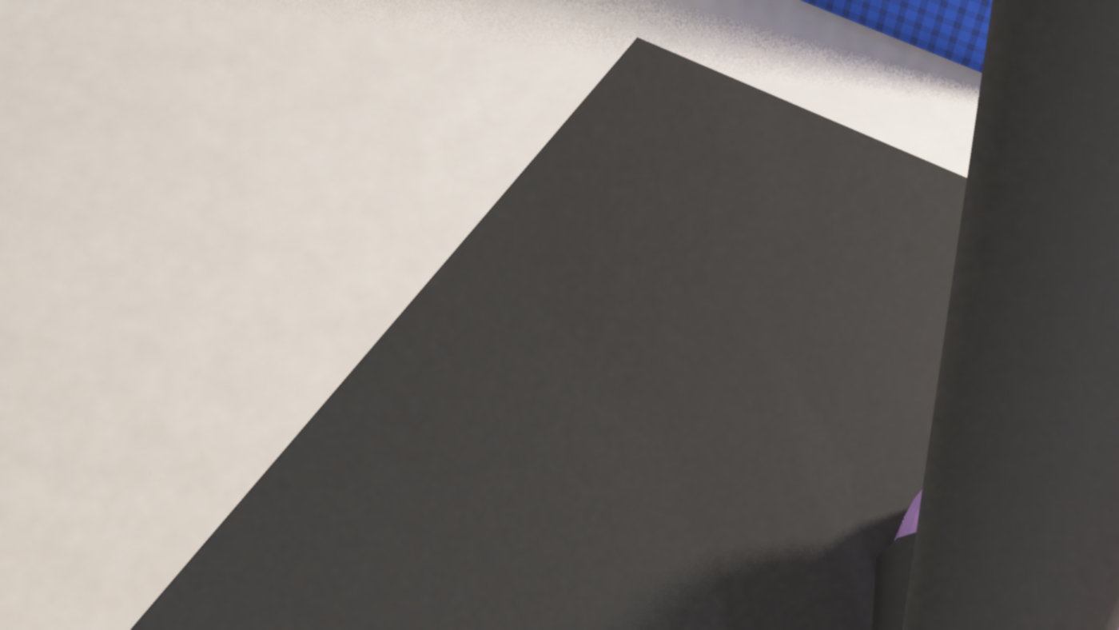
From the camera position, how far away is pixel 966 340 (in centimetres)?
26.9

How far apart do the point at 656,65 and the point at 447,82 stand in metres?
0.951

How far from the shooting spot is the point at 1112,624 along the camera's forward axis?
342 mm

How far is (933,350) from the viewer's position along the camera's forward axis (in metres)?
0.718

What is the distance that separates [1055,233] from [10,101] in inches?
67.46

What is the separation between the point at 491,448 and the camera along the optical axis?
0.684 meters

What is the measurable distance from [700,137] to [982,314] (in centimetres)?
55.7

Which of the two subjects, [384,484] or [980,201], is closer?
[980,201]

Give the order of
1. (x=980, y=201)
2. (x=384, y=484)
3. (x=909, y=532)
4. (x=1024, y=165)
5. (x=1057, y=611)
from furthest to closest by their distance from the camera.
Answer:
1. (x=384, y=484)
2. (x=909, y=532)
3. (x=1057, y=611)
4. (x=980, y=201)
5. (x=1024, y=165)

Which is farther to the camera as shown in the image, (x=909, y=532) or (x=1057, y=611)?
(x=909, y=532)

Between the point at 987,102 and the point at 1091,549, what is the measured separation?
0.117 meters

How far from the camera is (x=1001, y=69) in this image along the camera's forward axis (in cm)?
21.8

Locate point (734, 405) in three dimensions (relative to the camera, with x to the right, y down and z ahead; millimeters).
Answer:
(88, 45, 698)

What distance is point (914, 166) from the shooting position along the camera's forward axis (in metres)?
0.792

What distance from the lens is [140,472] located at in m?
1.429

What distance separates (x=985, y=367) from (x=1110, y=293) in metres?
0.041

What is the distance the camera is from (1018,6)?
0.205 m

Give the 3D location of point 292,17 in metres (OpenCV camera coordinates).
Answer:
(-0.350, -0.389, 1.828)

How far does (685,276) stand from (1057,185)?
1.734 ft

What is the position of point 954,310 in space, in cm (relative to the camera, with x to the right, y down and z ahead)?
(7.8, -0.1, 27.4)

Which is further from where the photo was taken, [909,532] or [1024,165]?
[909,532]

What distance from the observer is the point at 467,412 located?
2.283ft

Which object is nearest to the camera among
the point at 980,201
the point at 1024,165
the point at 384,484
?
the point at 1024,165
